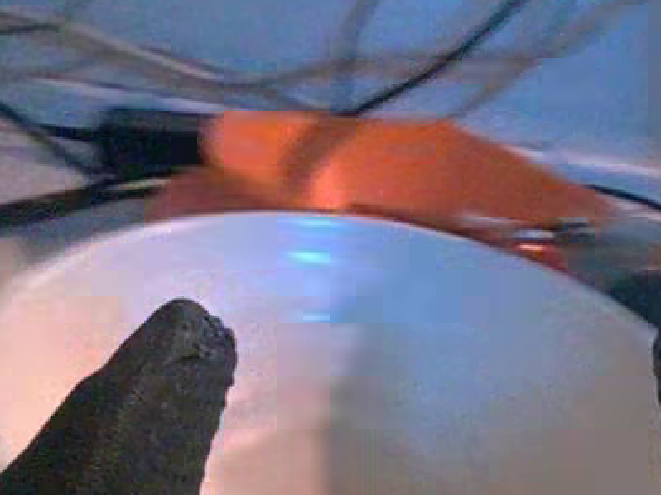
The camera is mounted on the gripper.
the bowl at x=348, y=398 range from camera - 22 cm.
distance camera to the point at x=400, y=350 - 22 cm.
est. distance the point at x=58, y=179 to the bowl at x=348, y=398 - 29 cm.
